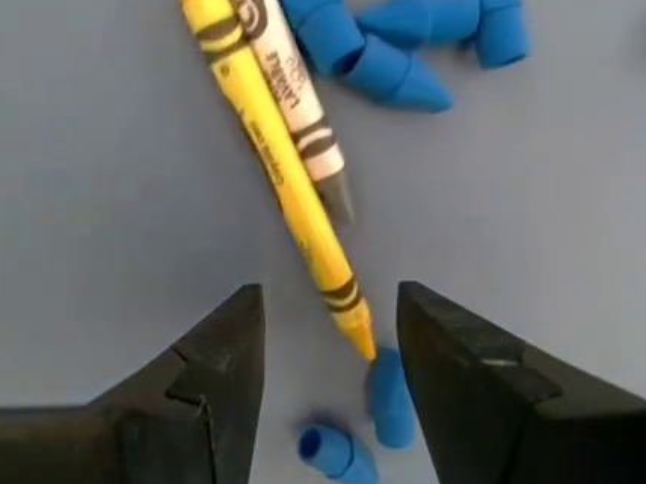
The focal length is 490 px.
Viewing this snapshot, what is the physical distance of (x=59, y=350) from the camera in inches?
4.15

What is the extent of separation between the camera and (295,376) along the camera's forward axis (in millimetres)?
123

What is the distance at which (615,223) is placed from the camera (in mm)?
136

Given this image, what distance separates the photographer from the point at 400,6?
0.097 m

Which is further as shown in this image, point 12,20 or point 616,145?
point 616,145

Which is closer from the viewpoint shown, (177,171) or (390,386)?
(177,171)

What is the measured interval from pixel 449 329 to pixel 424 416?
21mm

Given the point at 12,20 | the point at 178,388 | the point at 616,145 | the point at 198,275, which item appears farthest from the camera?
the point at 616,145

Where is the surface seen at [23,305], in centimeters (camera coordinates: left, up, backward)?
(6.5, -1.4, -10.1)

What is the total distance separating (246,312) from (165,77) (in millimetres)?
50

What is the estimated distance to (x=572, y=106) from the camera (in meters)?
0.123

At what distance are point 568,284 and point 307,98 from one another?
8.9 centimetres

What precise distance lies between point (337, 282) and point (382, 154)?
31 millimetres

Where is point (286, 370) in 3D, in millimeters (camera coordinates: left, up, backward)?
(9, -32, -122)

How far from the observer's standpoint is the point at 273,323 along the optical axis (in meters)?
0.117

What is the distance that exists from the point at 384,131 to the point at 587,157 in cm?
5.5

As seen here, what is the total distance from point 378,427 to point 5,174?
10.5 cm

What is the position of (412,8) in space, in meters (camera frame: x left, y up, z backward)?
(-0.018, 0.046, -0.097)

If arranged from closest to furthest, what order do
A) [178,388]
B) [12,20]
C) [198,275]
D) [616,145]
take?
[178,388], [12,20], [198,275], [616,145]

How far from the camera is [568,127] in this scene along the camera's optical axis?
0.124 m

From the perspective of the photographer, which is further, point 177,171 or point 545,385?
point 177,171

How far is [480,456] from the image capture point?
0.242 feet

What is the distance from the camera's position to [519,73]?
0.116m
